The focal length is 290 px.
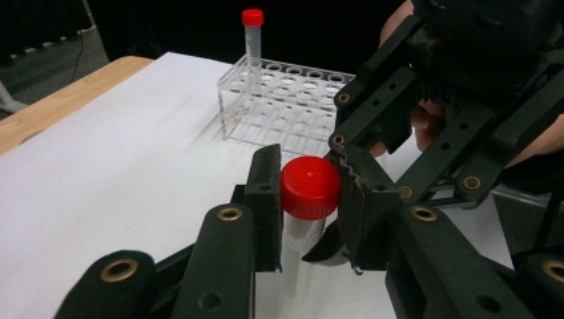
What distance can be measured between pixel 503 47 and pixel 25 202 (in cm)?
36.1

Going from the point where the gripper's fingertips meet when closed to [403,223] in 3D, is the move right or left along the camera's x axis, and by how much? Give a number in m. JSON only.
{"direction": "right", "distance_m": 0.019}

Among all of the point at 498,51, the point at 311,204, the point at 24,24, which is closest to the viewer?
the point at 311,204

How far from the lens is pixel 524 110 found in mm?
101

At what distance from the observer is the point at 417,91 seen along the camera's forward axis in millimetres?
138

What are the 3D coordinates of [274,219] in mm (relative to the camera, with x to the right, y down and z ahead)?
(-2, 16, 77)

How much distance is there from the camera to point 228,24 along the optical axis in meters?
1.034

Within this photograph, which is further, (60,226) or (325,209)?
(60,226)

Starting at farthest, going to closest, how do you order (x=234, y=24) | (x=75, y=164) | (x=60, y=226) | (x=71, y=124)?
(x=234, y=24) → (x=71, y=124) → (x=75, y=164) → (x=60, y=226)

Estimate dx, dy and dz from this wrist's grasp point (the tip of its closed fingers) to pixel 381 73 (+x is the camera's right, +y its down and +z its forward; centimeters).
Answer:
(3.9, -5.0, 2.7)

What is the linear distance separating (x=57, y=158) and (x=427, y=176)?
0.354 m

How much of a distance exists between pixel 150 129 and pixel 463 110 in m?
0.331

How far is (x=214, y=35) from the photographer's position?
3.629 feet

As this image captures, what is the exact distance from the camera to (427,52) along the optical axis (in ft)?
0.412

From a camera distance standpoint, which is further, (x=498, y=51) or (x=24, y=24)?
(x=24, y=24)

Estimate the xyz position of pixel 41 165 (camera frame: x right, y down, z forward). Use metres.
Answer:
(-0.249, 0.006, 0.297)

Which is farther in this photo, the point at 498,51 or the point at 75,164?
the point at 75,164

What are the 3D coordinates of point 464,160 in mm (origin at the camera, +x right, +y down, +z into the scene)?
(71, 0, 111)

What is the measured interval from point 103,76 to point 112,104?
135 millimetres

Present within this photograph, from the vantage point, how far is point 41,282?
21.0 centimetres

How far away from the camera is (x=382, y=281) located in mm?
222

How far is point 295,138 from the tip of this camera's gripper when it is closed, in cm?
22.8

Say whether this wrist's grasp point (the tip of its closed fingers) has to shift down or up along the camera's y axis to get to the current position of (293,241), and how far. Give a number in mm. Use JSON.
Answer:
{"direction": "down", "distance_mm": 24}

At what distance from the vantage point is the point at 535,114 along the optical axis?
0.099 meters

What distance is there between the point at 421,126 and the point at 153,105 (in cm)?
34.1

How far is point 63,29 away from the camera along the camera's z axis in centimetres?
197.1

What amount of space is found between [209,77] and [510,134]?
421 millimetres
